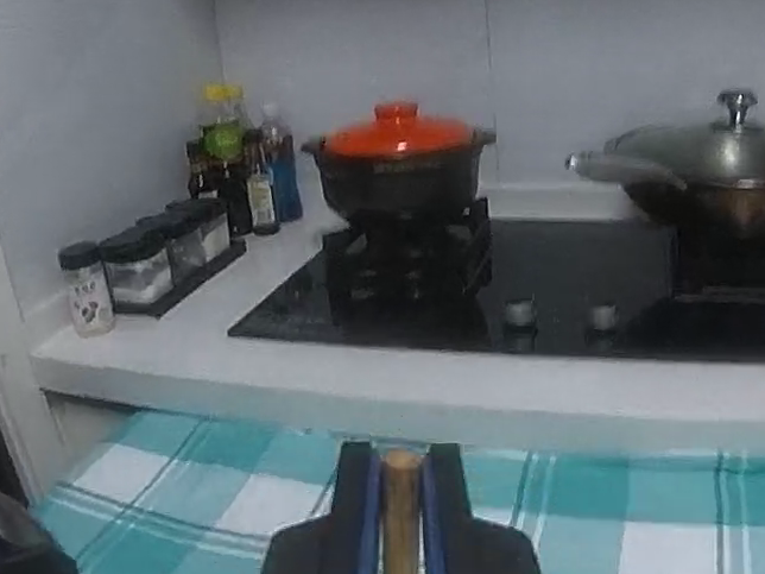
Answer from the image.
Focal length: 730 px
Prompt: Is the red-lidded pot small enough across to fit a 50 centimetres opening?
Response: yes

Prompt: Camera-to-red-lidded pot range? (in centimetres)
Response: around 85.1 centimetres

